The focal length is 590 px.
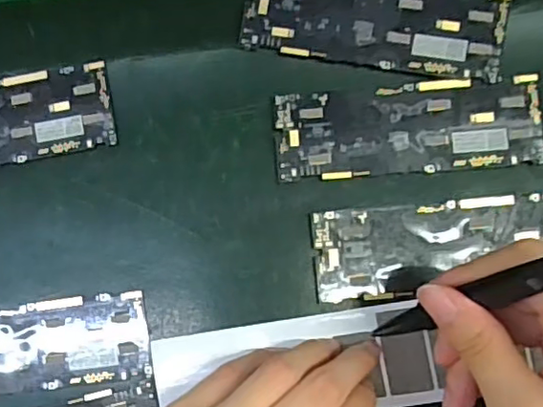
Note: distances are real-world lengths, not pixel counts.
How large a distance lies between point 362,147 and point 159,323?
0.438ft

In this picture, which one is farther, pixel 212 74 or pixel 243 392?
pixel 212 74

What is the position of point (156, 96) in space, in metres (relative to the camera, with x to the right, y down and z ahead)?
(-0.060, -0.055, 0.307)

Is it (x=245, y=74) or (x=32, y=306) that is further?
(x=245, y=74)

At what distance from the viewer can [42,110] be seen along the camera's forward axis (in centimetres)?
29.9

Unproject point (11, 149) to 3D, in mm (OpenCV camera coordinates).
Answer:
(-135, -29, 295)

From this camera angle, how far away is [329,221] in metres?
0.30

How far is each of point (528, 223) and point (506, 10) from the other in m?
0.10

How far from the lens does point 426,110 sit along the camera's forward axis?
0.32 meters

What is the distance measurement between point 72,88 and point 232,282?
13.0cm

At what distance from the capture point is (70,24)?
30.9 centimetres

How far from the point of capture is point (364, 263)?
0.992ft

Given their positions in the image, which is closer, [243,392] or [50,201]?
[243,392]

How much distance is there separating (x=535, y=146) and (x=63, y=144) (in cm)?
23.1

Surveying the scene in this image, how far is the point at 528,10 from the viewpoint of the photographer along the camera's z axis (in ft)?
1.07

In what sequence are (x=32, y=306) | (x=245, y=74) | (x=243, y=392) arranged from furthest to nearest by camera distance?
1. (x=245, y=74)
2. (x=32, y=306)
3. (x=243, y=392)

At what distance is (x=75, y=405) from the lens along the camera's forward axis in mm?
276

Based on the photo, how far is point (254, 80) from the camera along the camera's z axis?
1.023 feet

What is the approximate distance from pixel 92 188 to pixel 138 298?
0.205ft

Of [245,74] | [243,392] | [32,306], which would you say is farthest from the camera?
[245,74]

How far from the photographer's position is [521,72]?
324mm

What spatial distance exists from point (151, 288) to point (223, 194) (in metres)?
0.06

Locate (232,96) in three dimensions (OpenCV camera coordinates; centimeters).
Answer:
(-2.1, -5.4, 31.1)
